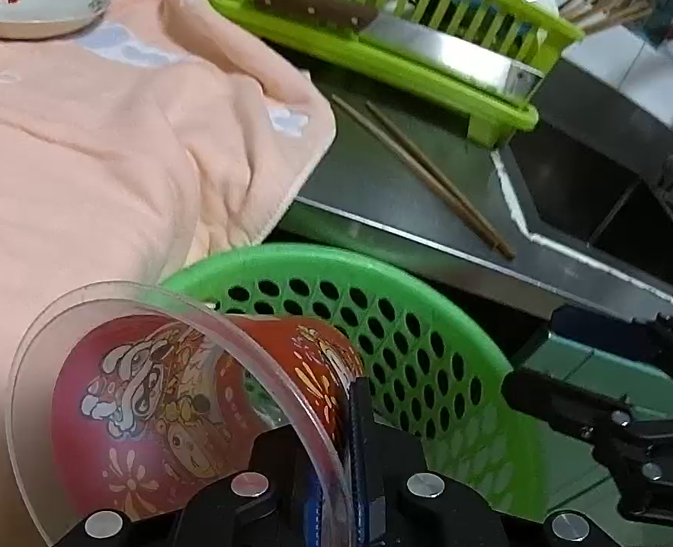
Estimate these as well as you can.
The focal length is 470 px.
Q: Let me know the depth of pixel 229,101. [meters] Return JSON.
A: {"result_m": 0.370}
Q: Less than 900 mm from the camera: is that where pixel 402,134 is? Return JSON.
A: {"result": true}
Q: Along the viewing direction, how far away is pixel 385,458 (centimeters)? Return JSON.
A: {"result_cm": 9.0}
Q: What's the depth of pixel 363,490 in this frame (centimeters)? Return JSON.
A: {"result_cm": 8.1}
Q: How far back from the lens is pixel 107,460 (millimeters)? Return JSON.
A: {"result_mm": 117}
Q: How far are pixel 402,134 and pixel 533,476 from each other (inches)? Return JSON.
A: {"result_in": 12.8}
